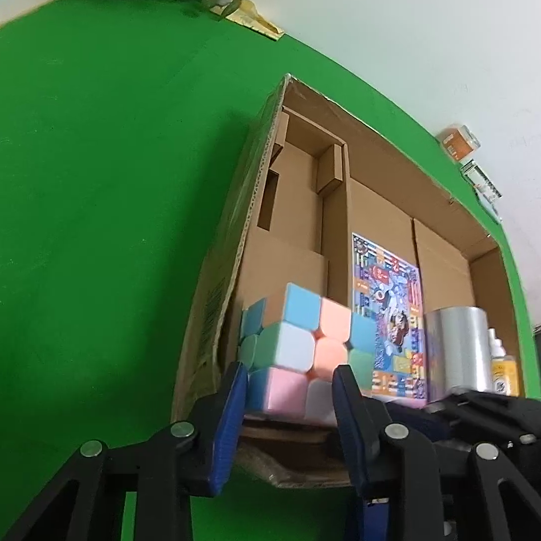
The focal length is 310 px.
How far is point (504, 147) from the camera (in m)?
0.696
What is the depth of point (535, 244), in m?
1.052
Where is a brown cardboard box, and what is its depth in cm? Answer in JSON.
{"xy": [316, 175], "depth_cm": 26.3}
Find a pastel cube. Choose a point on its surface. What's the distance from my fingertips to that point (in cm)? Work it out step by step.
Where the fingertips would meet: at (287, 369), depth ≈ 13.1 cm
Pastel cube: at (285, 345), depth ≈ 12.0 cm
Ahead = object depth - fingertip depth = 12.0 - 13.1 = -1.1 cm
Right of the fingertips ≈ -0.1 cm
Down from the fingertips ≈ -1.3 cm
Total distance = √(ahead² + right² + down²) = √((-1.1)² + (-0.1)² + (-1.3)²) = 1.7 cm
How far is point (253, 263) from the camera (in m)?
0.188
